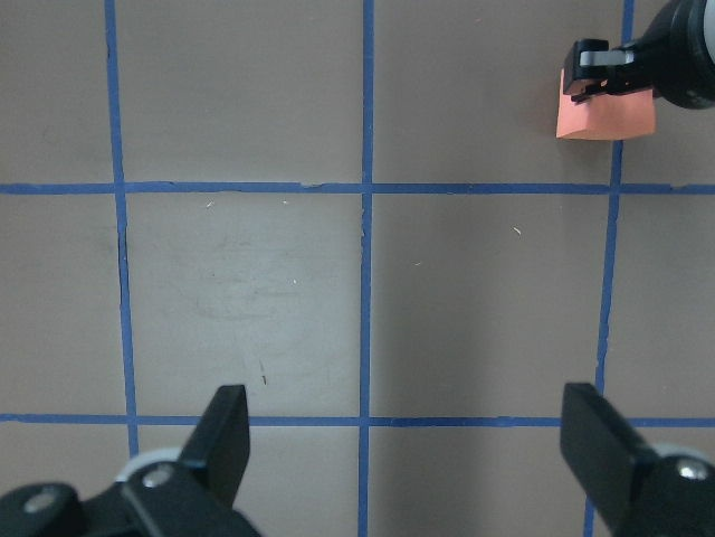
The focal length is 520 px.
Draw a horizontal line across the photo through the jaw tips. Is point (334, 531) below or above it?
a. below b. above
a
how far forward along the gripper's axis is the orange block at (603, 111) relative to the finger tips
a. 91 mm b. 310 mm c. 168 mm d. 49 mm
b
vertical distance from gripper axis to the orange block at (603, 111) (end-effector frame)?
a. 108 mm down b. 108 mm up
b
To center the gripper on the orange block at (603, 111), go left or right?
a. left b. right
b
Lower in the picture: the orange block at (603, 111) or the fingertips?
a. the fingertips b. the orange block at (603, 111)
a
